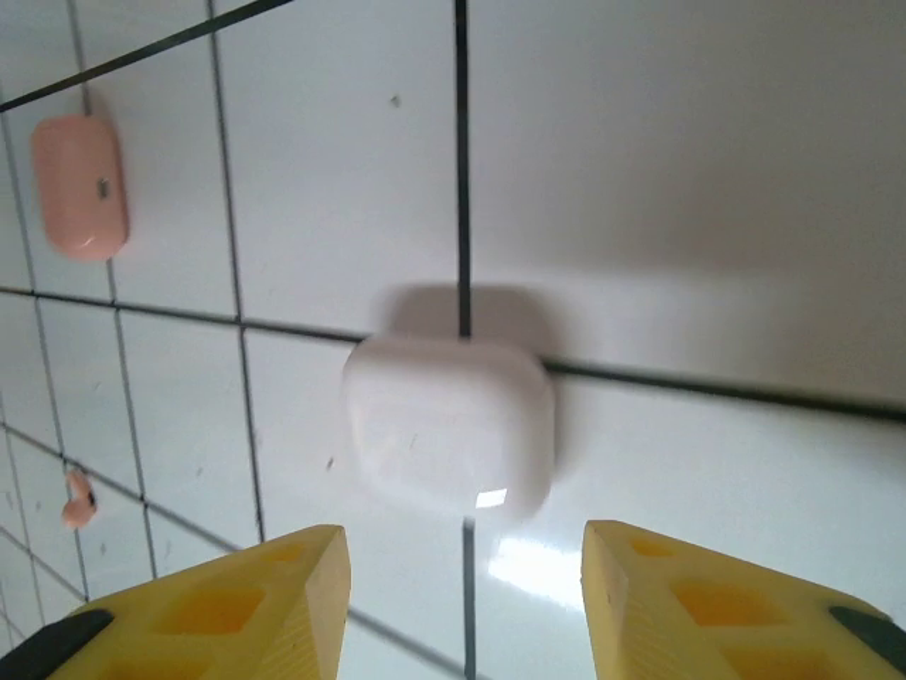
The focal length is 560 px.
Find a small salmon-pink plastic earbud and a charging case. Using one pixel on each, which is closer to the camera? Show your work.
Small salmon-pink plastic earbud: pixel (79, 509), depth ≈ 31.8 cm
Charging case: pixel (450, 418), depth ≈ 13.0 cm
Depths: 13.0 < 31.8
Closer: charging case
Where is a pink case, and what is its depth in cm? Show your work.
Pixel: (74, 148)
Edges: (70, 117), (89, 260)
Size in pixels = sqrt((89 - 70)^2 + (260 - 117)^2) = 144 px
Physical size ≈ 5.8 cm
Distance = focal length * physical size / size in pixels = 560 * 5.8 / 144 = 22.6 cm
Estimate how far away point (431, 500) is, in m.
0.139
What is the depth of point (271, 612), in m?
0.063
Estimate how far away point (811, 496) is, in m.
0.105
